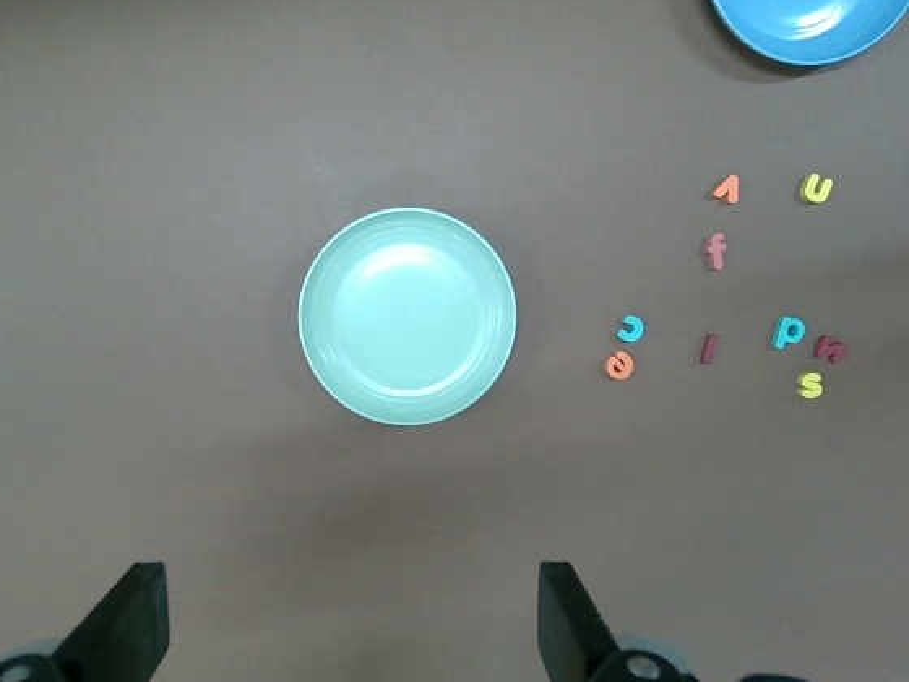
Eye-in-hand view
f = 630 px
Identify whether the green plate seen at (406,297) is left or right of the gripper in the image.
Answer:
right
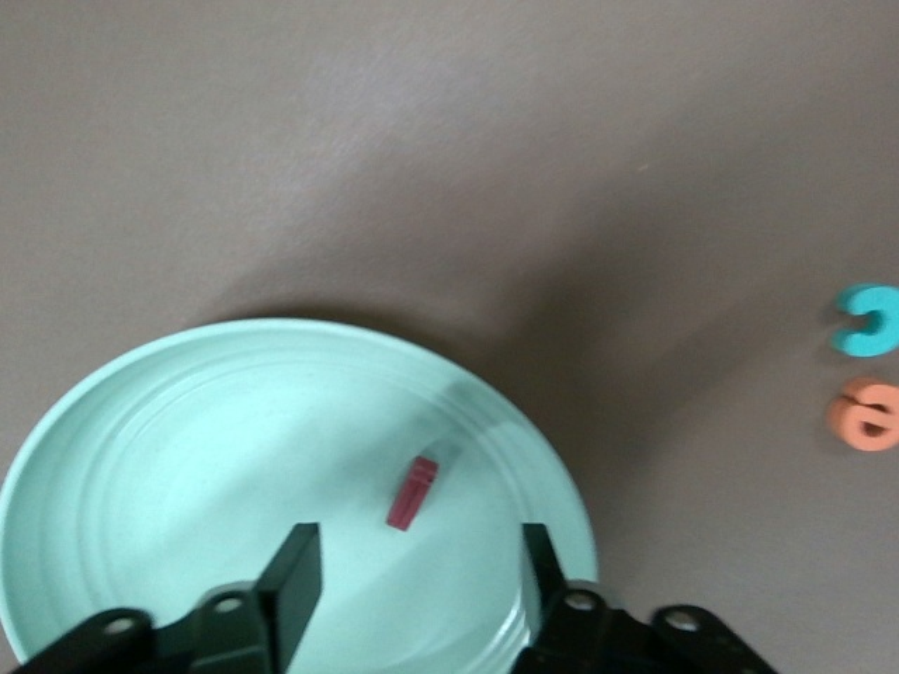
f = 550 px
Identify whether the green plate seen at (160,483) is left or right of the gripper in the image.
Answer:
left
